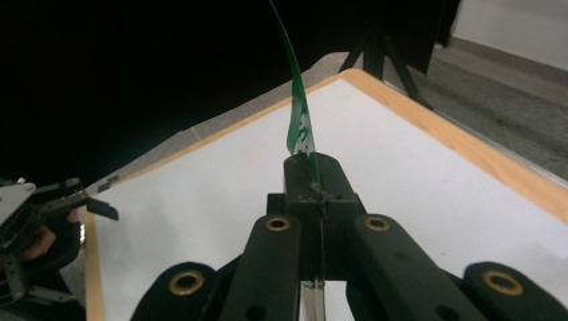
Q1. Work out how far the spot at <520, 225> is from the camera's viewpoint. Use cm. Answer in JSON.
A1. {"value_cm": 33.2}

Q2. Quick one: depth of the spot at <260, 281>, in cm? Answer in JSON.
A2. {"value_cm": 5.3}

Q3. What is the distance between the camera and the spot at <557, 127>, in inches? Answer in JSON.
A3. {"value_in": 46.2}

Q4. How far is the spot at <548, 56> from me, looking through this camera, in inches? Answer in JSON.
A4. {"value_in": 51.7}

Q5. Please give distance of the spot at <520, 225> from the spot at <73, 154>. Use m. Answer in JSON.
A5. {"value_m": 1.035}

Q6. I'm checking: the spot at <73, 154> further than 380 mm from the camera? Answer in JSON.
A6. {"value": true}

